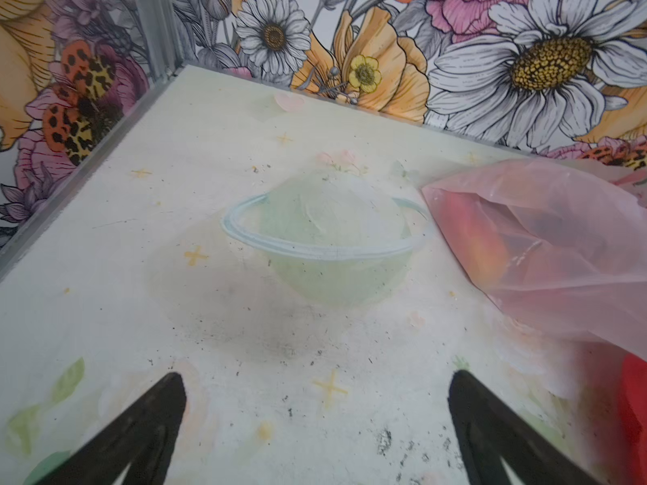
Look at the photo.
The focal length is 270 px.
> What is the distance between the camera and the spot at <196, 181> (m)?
~0.342 m
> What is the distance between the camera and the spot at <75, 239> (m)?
~0.277 m
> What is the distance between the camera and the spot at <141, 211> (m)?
~0.307 m
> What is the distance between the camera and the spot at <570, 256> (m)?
~0.250 m
